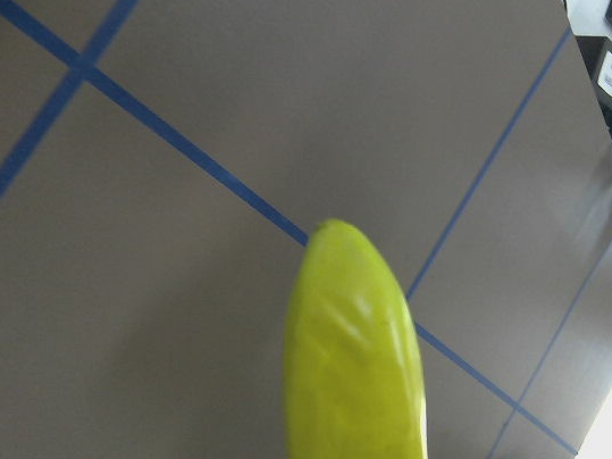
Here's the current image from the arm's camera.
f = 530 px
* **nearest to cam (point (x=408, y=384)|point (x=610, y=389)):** Point (x=408, y=384)
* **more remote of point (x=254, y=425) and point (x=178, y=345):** Point (x=254, y=425)
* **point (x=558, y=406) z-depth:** 94.9 cm
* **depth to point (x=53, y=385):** 36.2 cm
